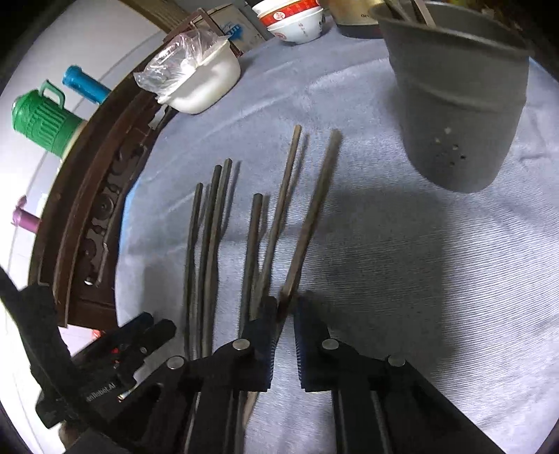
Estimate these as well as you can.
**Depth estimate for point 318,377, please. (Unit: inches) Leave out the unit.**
2.6

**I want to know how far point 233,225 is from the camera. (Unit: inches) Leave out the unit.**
7.2

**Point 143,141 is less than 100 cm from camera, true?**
Yes.

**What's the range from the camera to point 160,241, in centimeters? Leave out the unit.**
24.5

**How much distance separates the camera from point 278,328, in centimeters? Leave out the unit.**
13.3

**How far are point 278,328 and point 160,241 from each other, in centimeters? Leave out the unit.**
20.0

